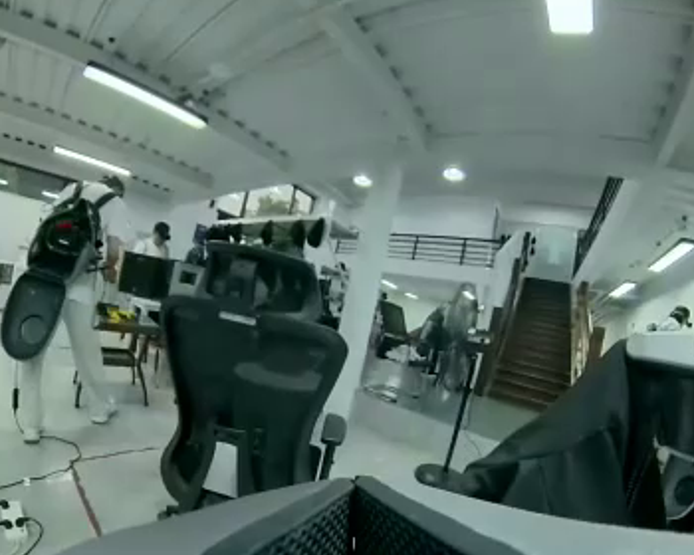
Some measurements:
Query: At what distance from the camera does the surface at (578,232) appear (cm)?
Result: Around 555.4 centimetres.
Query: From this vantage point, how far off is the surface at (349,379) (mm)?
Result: Around 2870 millimetres.
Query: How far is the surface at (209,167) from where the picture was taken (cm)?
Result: Around 462.3 centimetres.
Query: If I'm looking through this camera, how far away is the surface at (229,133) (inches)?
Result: Around 127.9 inches.
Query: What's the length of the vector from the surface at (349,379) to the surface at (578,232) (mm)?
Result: Around 6000 millimetres.
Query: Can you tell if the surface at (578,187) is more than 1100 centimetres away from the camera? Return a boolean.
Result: False
